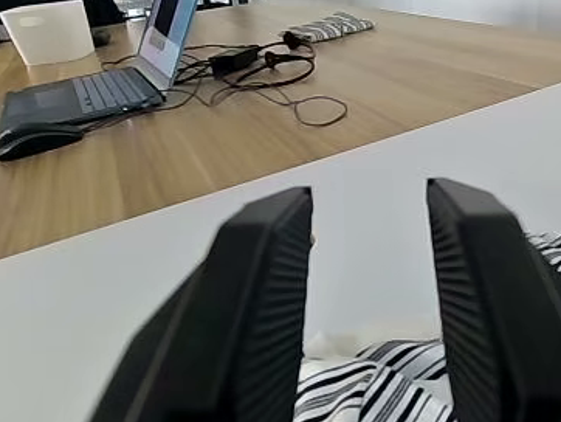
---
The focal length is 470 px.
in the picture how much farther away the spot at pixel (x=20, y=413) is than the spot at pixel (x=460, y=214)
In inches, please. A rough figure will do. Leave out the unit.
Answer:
9
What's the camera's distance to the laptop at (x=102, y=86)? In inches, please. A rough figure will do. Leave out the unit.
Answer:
36
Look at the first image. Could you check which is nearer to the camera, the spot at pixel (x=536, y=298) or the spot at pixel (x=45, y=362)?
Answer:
spot at pixel (x=536, y=298)
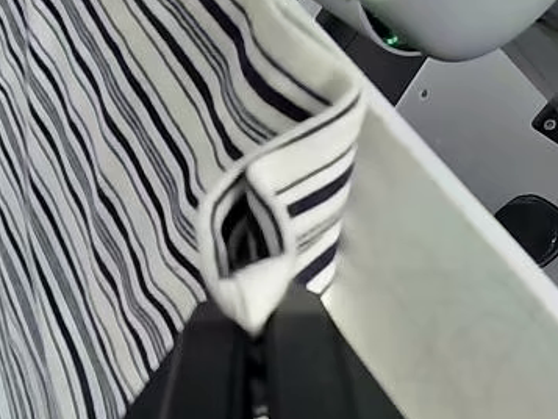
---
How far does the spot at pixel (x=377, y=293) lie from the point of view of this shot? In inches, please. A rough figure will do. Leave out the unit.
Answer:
5
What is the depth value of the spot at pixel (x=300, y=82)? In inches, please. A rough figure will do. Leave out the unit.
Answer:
5
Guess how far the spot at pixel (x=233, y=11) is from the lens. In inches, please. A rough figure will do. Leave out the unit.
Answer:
6
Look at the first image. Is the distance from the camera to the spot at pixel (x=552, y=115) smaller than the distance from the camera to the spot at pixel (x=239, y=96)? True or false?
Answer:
True.
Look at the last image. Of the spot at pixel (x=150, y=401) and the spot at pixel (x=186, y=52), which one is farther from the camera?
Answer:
spot at pixel (x=186, y=52)
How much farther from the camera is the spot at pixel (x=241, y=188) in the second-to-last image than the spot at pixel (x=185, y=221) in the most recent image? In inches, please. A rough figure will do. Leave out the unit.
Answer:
12
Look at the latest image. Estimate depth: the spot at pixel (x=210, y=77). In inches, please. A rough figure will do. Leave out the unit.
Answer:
6
